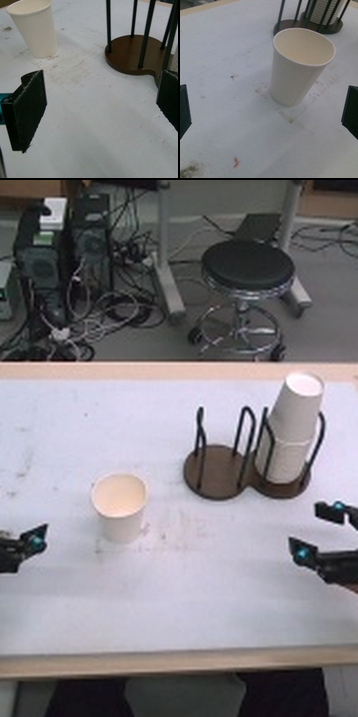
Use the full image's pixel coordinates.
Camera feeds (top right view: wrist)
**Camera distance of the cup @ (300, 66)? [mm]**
About 175 millimetres

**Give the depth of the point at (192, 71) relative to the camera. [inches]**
About 10.3 inches

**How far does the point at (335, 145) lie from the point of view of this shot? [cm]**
About 21.8 centimetres

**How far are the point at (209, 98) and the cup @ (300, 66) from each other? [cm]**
About 14.0 centimetres

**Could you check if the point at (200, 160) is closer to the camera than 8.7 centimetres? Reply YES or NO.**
NO

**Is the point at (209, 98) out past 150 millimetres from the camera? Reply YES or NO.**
YES

